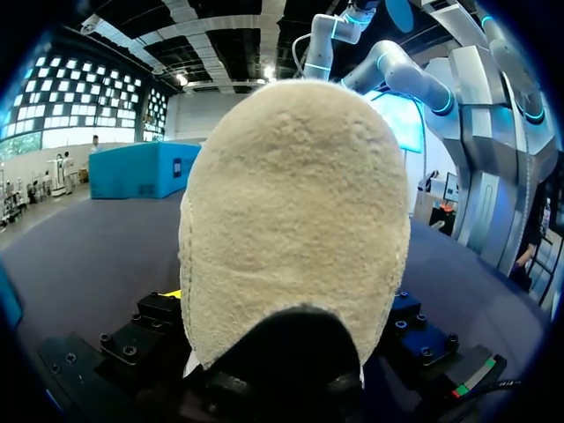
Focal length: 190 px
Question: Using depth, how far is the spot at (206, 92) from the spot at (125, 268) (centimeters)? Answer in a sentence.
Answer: The estimated distance from the spot at (125, 268) to the spot at (206, 92) is 734.5 centimeters.

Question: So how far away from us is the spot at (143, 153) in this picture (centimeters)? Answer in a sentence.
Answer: From where the picture was taken, the spot at (143, 153) is about 33.6 centimeters away.

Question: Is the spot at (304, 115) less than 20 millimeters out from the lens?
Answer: No.

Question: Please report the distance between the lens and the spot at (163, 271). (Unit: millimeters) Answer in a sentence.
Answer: From where the picture was taken, the spot at (163, 271) is about 146 millimeters away.

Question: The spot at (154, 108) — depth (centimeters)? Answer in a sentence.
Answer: The spot at (154, 108) has a depth from the camera of 450.3 centimeters.

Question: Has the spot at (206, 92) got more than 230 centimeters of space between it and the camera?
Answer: Yes.

